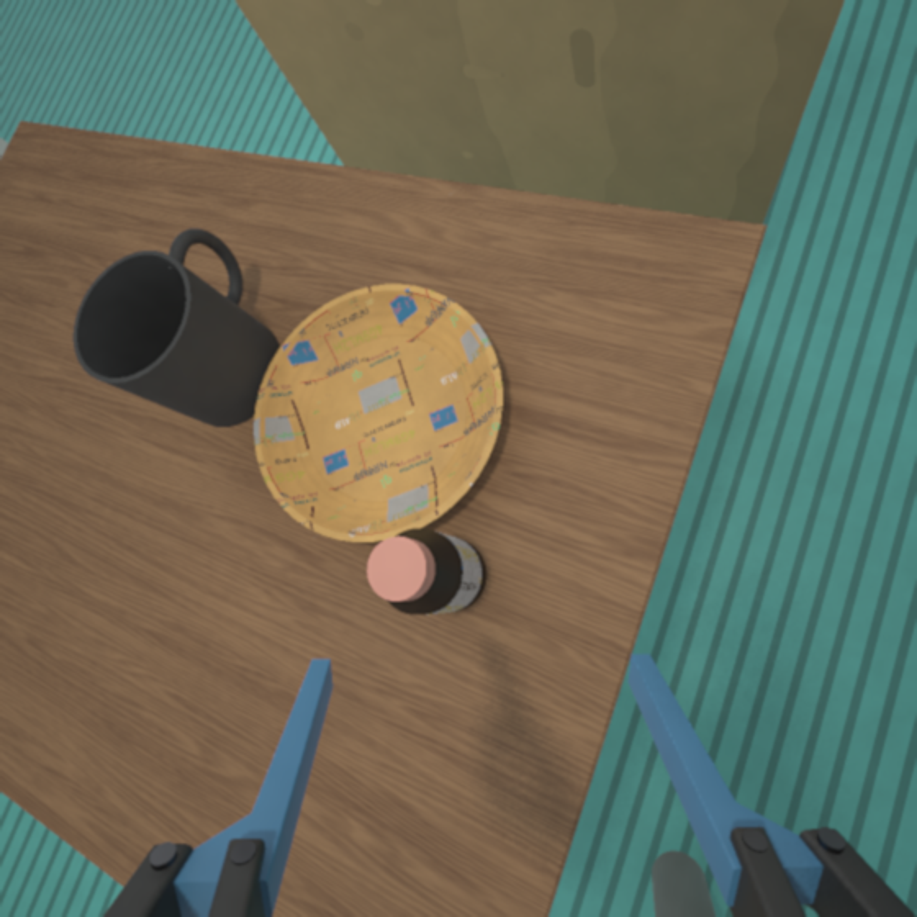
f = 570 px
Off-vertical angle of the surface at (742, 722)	90 degrees
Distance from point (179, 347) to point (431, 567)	20.3 cm
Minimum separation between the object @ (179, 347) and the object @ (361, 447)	0.5 cm
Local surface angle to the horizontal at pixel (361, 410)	0 degrees
